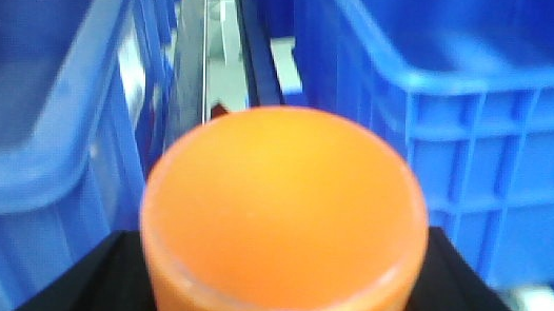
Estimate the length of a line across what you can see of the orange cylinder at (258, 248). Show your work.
Actual size ≈ 4.3 cm
Endpoints: (143, 248), (426, 248)
Apparent size = 426 − 143 = 283 px
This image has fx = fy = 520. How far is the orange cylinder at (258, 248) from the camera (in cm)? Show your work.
Distance = focal length × actual size ÷ apparent size = 520 × 4.3 ÷ 283 = 7.9 cm
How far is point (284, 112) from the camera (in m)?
0.10
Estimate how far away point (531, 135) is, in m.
0.27
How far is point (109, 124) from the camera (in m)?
0.31
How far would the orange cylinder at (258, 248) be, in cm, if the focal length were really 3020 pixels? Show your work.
Distance = focal length × actual size ÷ apparent size = 3020 × 4.3 ÷ 283 = 45.9 cm
